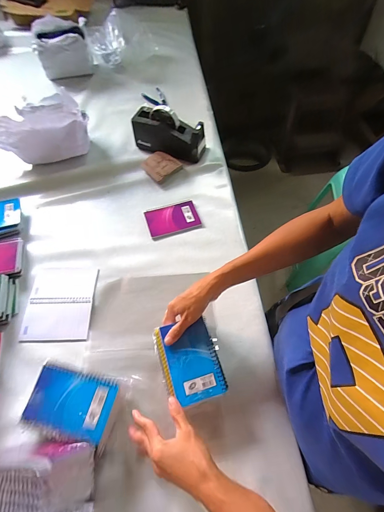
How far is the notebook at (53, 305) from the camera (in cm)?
56.4
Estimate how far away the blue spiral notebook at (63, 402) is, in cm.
41.8
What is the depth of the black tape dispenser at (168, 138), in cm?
76.5
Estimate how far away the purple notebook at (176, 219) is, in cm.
67.9
